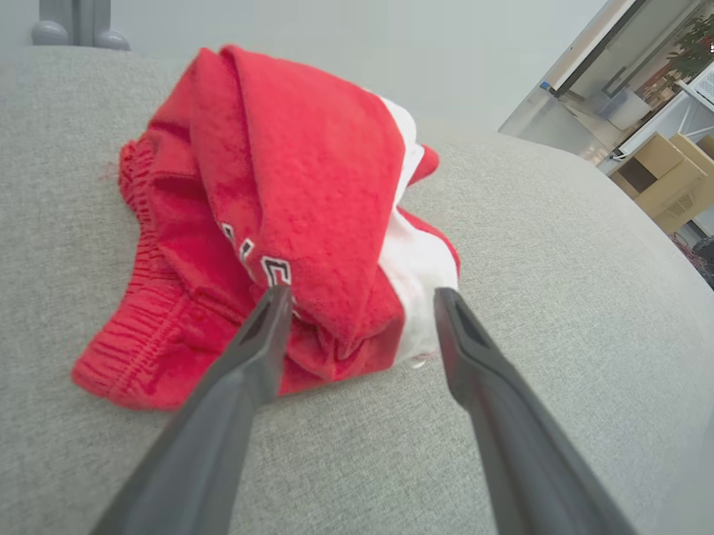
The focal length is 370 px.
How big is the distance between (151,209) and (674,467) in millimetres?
397

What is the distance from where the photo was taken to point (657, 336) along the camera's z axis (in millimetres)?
392

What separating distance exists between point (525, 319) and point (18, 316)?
0.996ft

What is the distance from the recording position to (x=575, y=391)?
0.859 ft

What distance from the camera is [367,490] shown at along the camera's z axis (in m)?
0.155

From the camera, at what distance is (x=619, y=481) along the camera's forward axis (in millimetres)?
233

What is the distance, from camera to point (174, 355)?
0.127 metres

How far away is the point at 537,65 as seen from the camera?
2.901 feet

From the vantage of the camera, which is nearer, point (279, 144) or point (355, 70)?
point (279, 144)

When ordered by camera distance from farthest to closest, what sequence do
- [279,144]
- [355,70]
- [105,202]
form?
[355,70], [105,202], [279,144]

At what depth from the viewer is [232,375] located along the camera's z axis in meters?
0.078

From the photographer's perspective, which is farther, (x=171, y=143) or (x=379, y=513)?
(x=379, y=513)

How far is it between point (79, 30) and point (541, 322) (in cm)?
63.1

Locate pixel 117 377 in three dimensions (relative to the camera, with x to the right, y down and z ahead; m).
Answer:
(-0.078, 0.036, 0.116)

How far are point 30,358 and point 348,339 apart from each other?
12.8 centimetres

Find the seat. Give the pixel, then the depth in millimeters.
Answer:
(542, 298), 312 millimeters

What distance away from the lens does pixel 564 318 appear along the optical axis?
31.0 centimetres

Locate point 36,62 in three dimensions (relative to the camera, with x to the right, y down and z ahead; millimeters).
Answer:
(-216, -138, 231)
